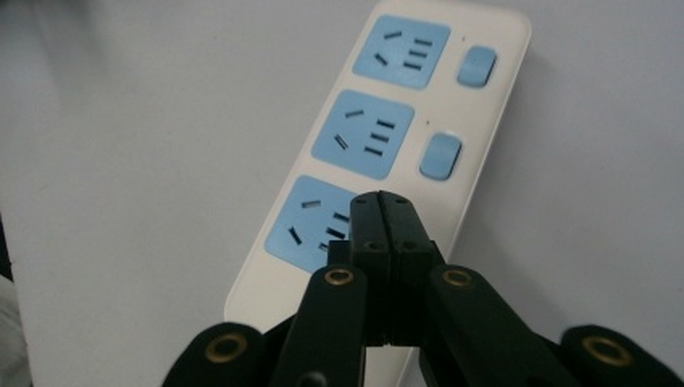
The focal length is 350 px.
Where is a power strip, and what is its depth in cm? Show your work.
Position in the image: (400, 139)
Endpoints: (310, 135), (464, 212)
Apparent size = √((464 − 310)² + (212 − 135)²) = 172 px
Physical size ≈ 6.9 cm
Distance from the camera = focal length × physical size ÷ apparent size = 350 × 6.9 ÷ 172 = 14.0 cm
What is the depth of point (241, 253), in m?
0.17
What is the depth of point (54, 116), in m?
0.24
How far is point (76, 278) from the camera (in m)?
0.19
